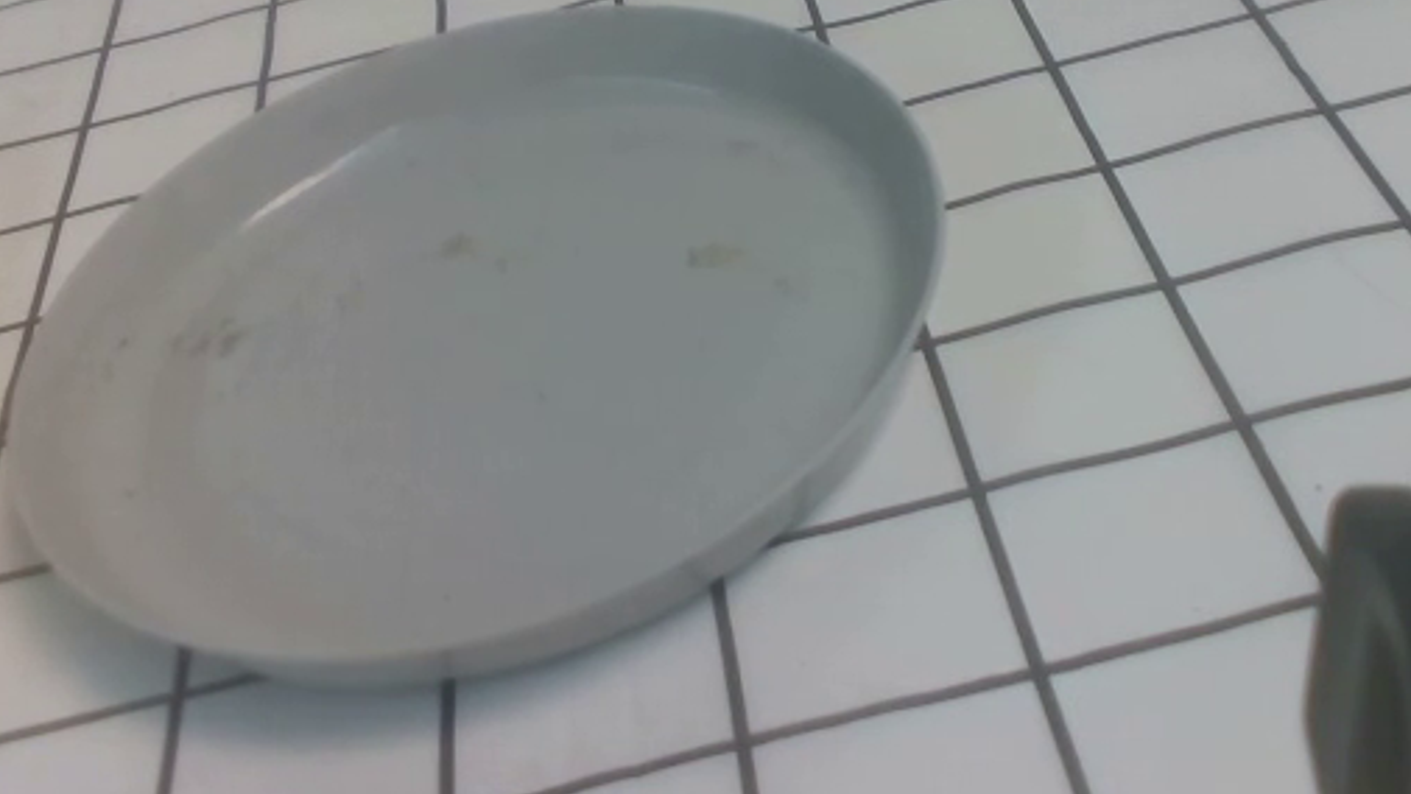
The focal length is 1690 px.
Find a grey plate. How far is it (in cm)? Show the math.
Position in the image: (493, 339)
Edge pixels: (31, 531), (932, 171)
Apparent span = sqrt((932 - 31)^2 + (531 - 171)^2) = 970 px
Physical span ≈ 18.8 cm
Distance = focal length * physical span / apparent span = 1690 * 18.8 / 970 = 32.8 cm
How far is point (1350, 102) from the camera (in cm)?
36.6
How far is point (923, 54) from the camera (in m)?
0.409
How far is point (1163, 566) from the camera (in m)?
0.285
